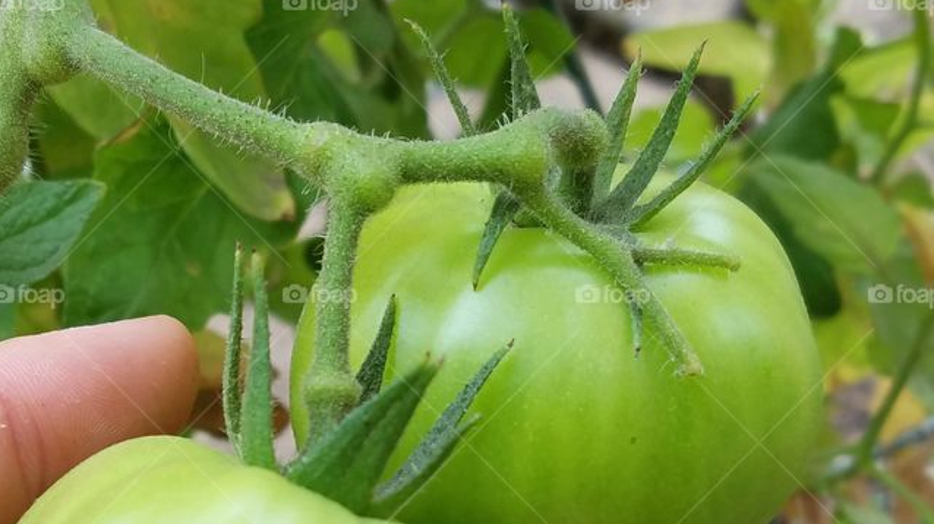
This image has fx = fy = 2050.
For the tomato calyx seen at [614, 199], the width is 5 cm.
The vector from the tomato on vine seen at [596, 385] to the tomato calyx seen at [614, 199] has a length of 3 cm.
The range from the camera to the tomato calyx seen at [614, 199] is 28 cm.
